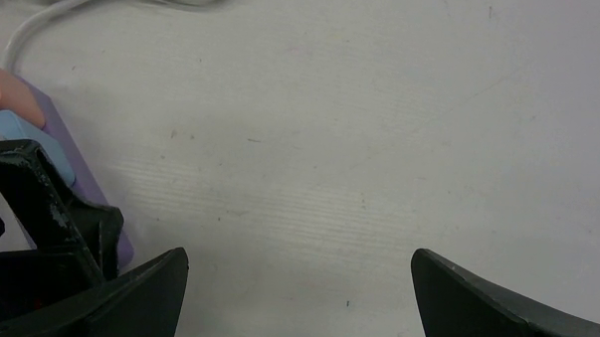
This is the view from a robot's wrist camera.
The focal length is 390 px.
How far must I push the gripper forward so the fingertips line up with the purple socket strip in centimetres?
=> 10.5 cm
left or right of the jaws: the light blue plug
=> left
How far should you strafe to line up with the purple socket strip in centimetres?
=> 14.9 cm to the left
